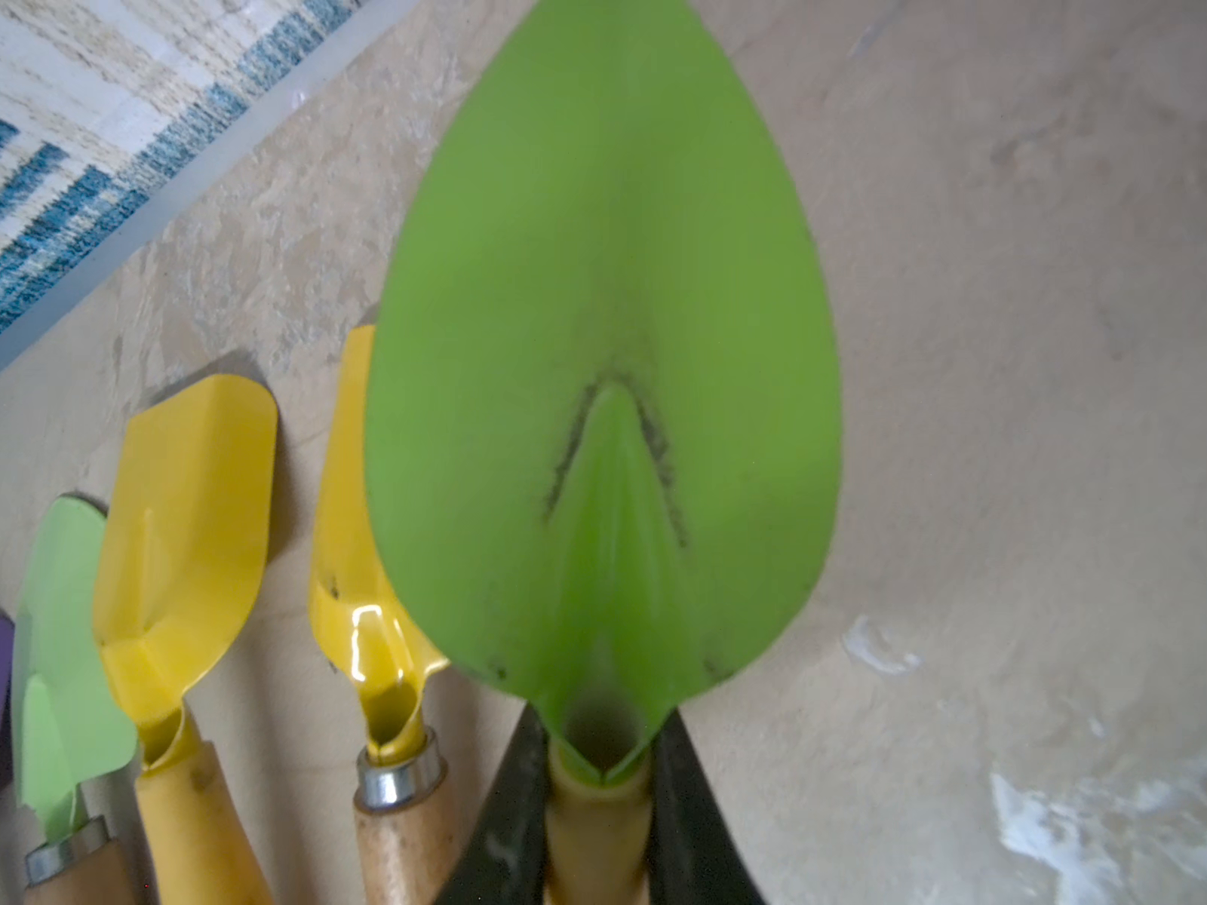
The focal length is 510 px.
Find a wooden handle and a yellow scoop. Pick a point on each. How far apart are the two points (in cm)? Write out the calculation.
Wooden handle: at (409, 837), depth ≈ 11.2 cm
Yellow scoop: at (188, 529), depth ≈ 14.1 cm
Difference across the image ≈ 9.3 cm
Depth difference = 14.1 - 11.2 = 2.9 cm
Distance = sqrt(difference across the image^2 + depth difference^2) = sqrt(9.3^2 + 2.9^2) = 9.7 cm
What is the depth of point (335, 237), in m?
0.162
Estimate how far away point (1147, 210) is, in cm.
10.2
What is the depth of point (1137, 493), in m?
0.100
